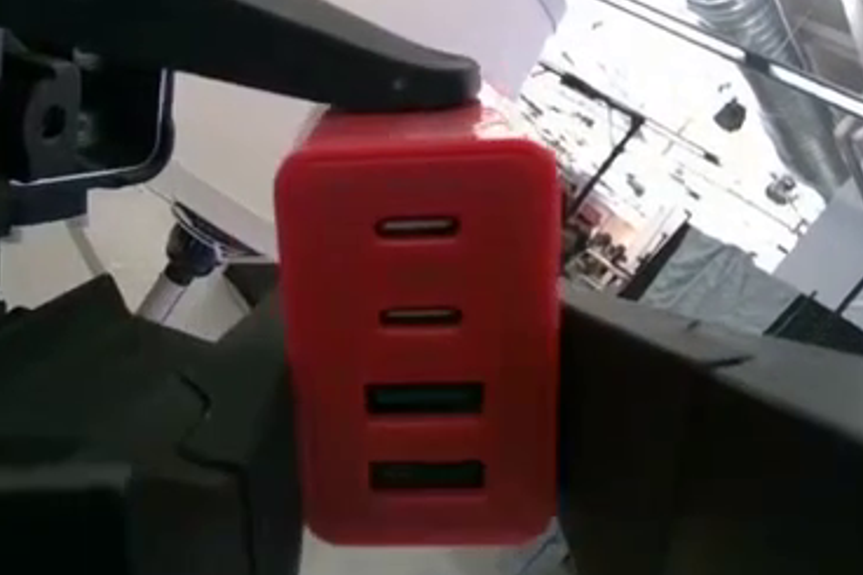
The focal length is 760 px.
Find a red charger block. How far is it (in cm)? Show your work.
Pixel: (420, 200)
Opposite edges: (287, 325), (556, 325)
Size in pixels = 556 - 287 = 269 px
Actual size ≈ 2.8 cm
Depth = focal length × actual size / size in pixels = 760 × 2.8 / 269 = 7.9 cm
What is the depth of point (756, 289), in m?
3.403
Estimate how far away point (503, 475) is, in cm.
8.4
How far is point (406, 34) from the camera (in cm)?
37.6
